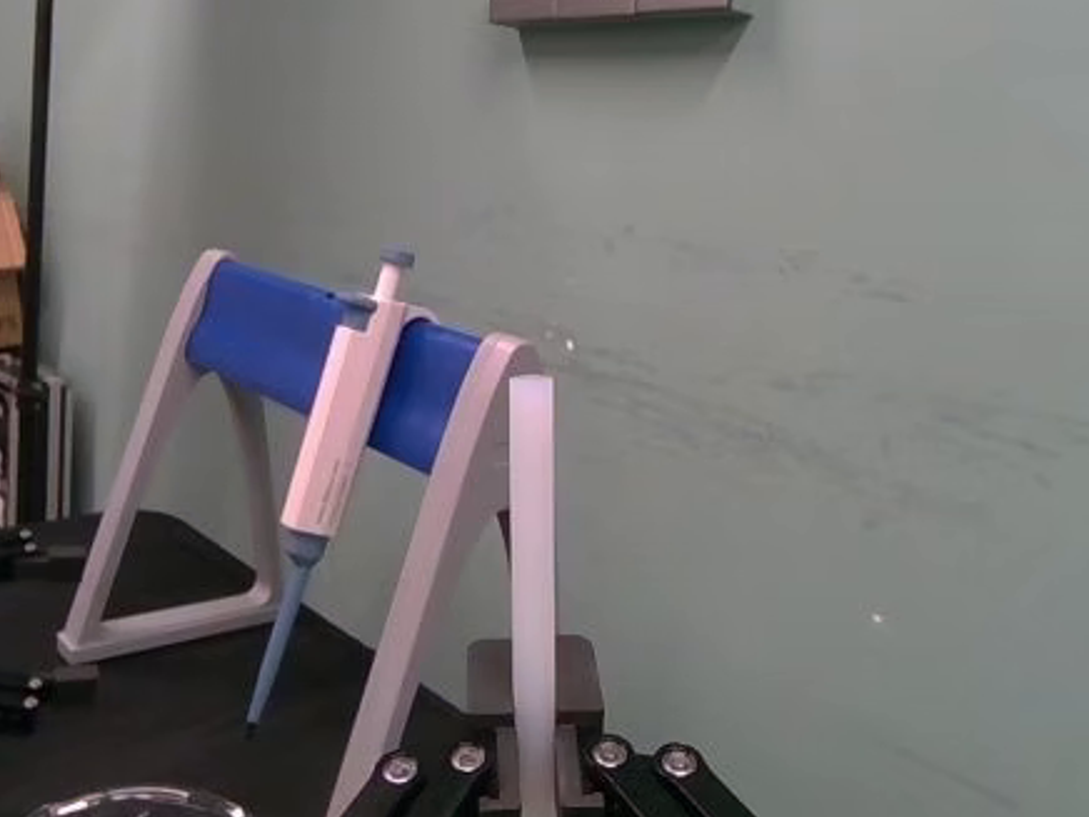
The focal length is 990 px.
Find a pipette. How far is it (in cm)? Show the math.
Pixel: (368, 333)
Edge pixels: (290, 481), (347, 499)
Size in the image = sqrt((347 - 290)**2 + (499 - 481)**2) = 60 px
True size ~ 3.0 cm
Depth = focal length * true size / size in the image = 990 * 3.0 / 60 = 49.5 cm
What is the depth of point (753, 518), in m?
0.773
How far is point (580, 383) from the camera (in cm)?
89.5
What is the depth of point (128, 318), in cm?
156.2
